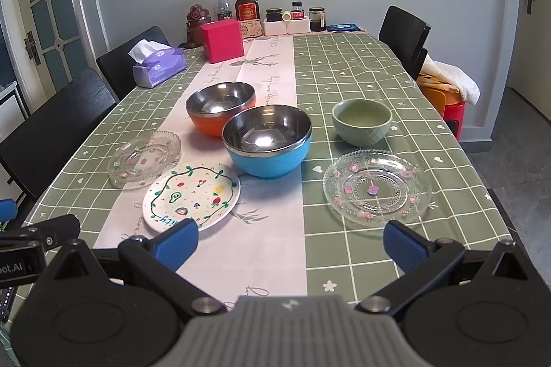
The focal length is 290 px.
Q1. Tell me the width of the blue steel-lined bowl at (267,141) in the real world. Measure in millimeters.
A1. 122 mm

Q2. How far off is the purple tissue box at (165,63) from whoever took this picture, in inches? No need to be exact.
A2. 31 in

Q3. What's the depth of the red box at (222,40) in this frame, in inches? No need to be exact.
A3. 34 in

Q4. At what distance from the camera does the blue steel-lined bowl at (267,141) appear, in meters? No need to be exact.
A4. 0.43 m

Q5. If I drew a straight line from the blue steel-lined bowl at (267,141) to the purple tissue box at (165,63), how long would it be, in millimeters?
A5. 568 mm

